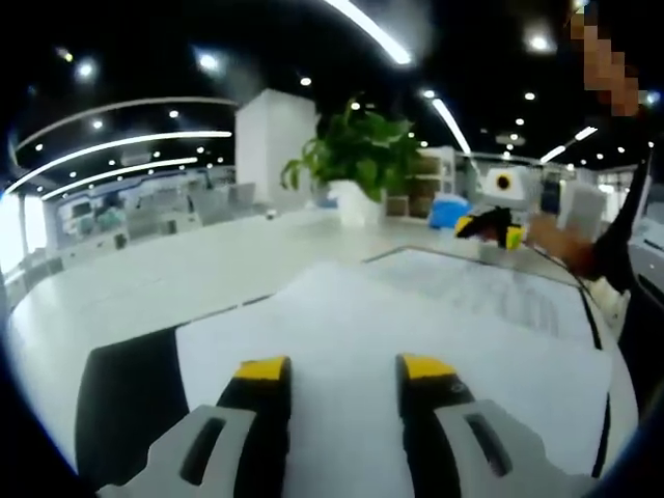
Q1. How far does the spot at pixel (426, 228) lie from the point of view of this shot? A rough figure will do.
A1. Roughly 56 centimetres.

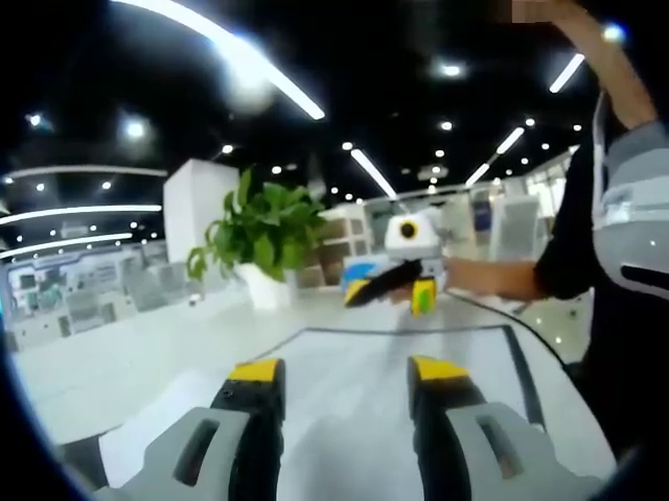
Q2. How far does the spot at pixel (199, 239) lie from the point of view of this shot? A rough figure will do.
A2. Roughly 255 centimetres.

